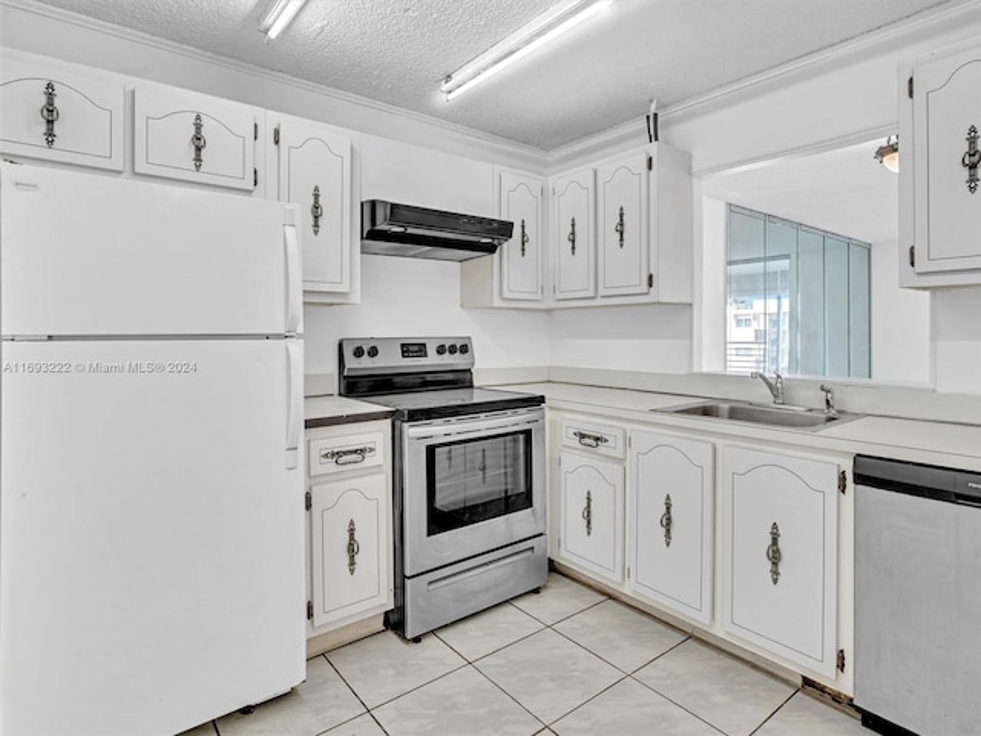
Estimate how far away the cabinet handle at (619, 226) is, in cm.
294.9
